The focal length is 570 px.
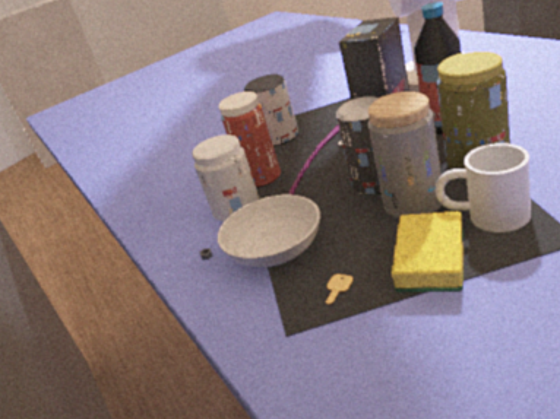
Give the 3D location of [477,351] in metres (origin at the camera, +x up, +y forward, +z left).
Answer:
(-0.131, 0.530, -0.182)

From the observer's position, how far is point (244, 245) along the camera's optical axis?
75.2cm

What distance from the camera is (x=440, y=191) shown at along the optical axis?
0.674 meters

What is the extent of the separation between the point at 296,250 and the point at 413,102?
0.220 meters

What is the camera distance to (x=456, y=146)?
0.748m

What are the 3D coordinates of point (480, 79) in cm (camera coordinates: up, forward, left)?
(15.8, 68.7, -24.2)

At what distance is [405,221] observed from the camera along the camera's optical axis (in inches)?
26.47

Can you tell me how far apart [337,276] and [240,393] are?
17.9 centimetres

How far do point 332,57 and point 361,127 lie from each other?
2.158ft

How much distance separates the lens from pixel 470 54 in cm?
73.5

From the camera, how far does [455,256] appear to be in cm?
59.9

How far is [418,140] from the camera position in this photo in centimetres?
65.7

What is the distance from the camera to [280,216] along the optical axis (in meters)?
0.776

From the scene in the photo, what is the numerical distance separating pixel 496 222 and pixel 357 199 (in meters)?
0.199

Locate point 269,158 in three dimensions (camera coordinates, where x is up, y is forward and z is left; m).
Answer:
(0.079, 0.871, 0.015)

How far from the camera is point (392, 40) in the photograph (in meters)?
0.851
